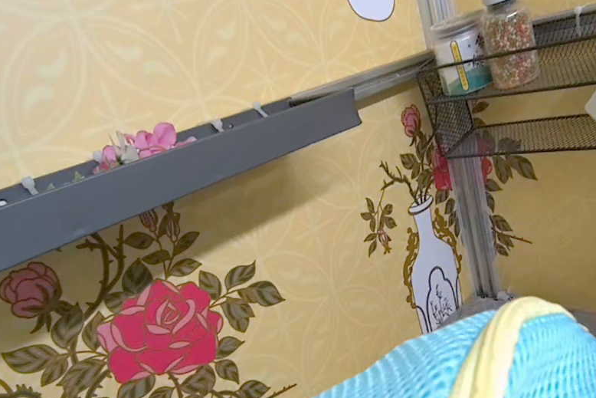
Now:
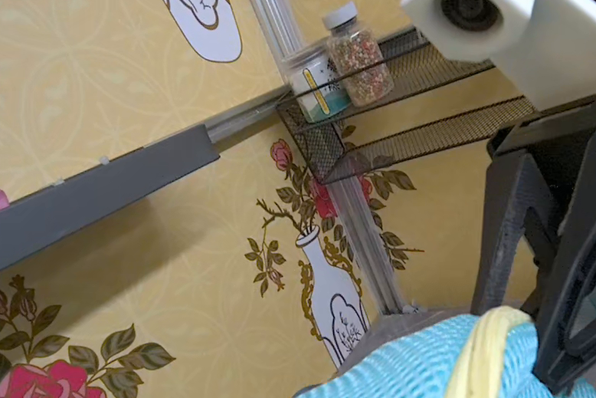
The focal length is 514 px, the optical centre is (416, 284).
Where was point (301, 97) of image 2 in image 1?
[443, 68]
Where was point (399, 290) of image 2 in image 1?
[497, 275]
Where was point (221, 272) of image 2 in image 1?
[337, 226]
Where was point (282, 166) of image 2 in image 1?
[409, 132]
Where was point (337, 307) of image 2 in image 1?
[435, 279]
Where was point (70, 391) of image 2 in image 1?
[194, 311]
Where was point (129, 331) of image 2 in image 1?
[250, 267]
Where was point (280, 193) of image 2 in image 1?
[403, 159]
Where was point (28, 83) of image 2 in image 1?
[203, 22]
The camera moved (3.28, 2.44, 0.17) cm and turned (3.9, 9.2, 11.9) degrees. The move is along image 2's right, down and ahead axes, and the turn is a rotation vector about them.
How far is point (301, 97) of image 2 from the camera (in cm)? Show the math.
Match in image 1: (443, 68)
Lens distortion: small, but non-square pixels can throw off triangulation
Estimated depth ≈ 73.6 cm
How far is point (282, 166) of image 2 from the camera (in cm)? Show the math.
Match in image 1: (409, 132)
Lens distortion: small, but non-square pixels can throw off triangulation
Estimated depth ≈ 83.4 cm
